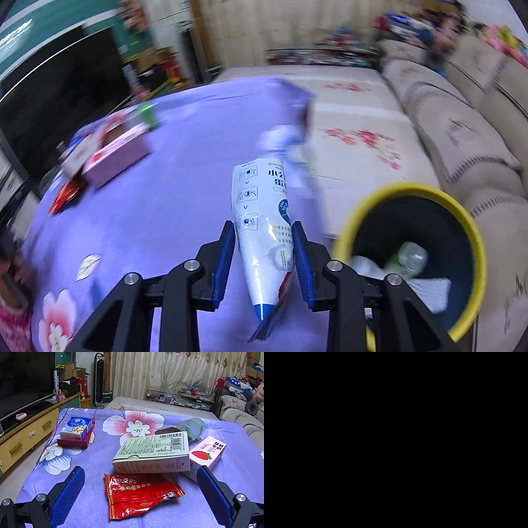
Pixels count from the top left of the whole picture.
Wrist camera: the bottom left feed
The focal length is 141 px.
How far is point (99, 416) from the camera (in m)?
0.371
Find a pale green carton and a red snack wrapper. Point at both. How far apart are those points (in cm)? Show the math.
Pale green carton: at (154, 452), depth ≈ 20.4 cm
Red snack wrapper: at (140, 495), depth ≈ 18.4 cm
Difference in the image plane ≈ 6.3 cm
Depth difference = 20.4 - 18.4 = 2.0 cm
Distance = √(difference in the image plane² + depth difference²) = √(6.3² + 2.0²) = 6.6 cm
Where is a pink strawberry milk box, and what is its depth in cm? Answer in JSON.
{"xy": [207, 454], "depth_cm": 23.4}
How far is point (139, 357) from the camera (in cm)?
246.4
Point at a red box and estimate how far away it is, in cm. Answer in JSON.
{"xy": [73, 443], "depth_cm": 26.6}
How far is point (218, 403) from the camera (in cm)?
213.0
